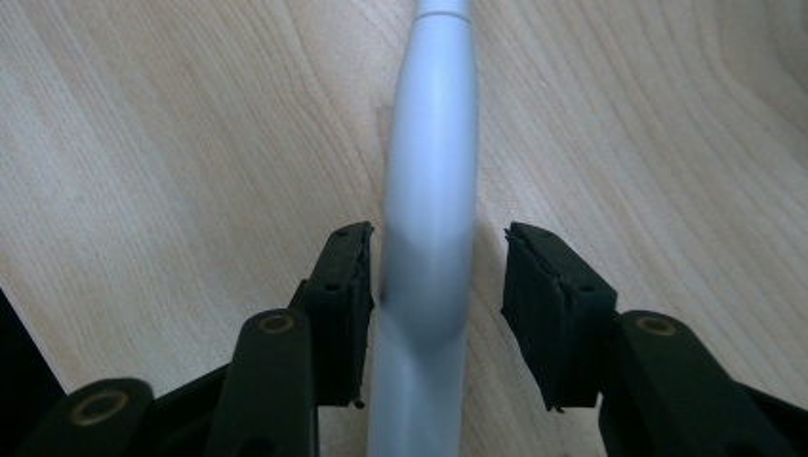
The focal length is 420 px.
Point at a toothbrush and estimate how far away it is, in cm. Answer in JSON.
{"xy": [420, 345], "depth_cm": 8.8}
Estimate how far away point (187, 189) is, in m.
0.128
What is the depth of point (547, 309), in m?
0.076
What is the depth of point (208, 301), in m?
0.128
